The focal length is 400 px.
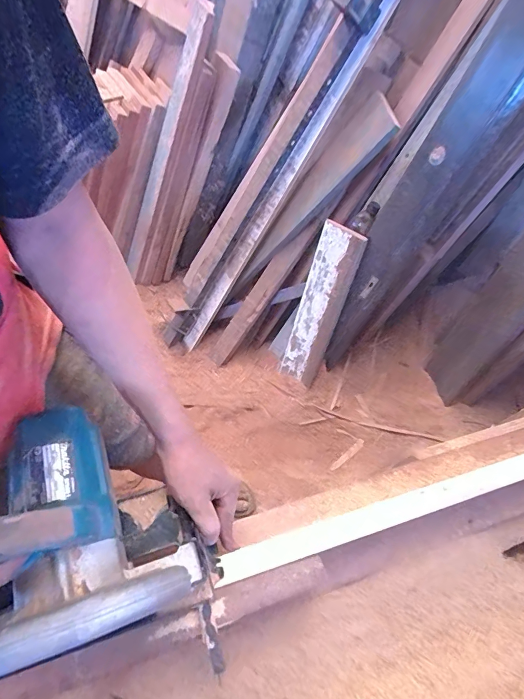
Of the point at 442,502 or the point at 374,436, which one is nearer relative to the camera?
the point at 442,502

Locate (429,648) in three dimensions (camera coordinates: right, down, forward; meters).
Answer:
(0.260, 0.464, 0.616)

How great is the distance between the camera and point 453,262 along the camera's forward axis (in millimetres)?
1510

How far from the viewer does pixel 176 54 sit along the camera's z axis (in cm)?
146.4

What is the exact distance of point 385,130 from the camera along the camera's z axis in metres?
1.127

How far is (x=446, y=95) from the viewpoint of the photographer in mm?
1142

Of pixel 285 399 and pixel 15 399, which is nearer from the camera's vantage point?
pixel 15 399

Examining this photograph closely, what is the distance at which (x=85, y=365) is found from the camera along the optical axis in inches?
23.19

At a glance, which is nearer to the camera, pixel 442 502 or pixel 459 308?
pixel 442 502

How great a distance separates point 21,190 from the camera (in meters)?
0.278

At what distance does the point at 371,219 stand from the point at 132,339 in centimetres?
95.9

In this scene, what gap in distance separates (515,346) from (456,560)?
93.7cm

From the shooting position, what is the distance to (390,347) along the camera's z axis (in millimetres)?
1588

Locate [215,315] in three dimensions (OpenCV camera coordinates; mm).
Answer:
(-176, -126, 1527)

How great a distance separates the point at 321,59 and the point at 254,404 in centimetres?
106.1

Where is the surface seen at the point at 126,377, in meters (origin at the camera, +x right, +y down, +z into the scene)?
(-0.132, 0.028, 0.388)

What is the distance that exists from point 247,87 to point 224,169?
27.7cm

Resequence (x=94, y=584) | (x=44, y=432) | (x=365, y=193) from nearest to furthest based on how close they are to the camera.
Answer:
1. (x=94, y=584)
2. (x=44, y=432)
3. (x=365, y=193)

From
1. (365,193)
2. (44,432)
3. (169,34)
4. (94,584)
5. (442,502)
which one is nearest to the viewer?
(94,584)

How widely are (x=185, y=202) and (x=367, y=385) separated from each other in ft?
3.271

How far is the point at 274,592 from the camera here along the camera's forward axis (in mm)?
445

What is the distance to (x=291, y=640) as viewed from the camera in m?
0.549

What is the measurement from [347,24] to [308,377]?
1012mm
